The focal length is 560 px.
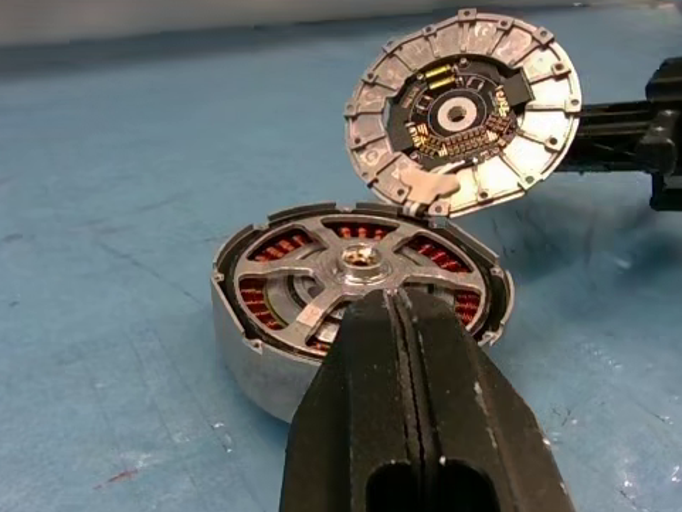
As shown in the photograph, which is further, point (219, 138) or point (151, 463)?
point (219, 138)

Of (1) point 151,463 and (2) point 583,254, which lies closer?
(1) point 151,463

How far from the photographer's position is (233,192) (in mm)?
269

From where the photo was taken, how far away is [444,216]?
0.18 metres

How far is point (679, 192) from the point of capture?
0.21 meters

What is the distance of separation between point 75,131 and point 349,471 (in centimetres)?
31.6

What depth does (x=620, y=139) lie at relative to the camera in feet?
0.67

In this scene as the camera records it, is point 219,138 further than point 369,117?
Yes

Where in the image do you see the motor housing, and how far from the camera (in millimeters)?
(268, 369), 142 millimeters

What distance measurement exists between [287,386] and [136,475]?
0.05 m

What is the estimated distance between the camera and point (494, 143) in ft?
0.61

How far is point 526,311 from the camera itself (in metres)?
0.21

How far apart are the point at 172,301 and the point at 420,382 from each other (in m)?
0.15

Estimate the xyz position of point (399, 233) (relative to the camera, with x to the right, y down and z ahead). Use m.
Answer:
(0.019, -0.007, 0.181)

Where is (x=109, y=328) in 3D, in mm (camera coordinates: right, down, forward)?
(-79, 25, 192)

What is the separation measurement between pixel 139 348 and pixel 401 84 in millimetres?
130

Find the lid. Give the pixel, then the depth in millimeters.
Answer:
(462, 115), 194 millimeters

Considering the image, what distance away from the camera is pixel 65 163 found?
0.29 m

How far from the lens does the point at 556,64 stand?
182 millimetres
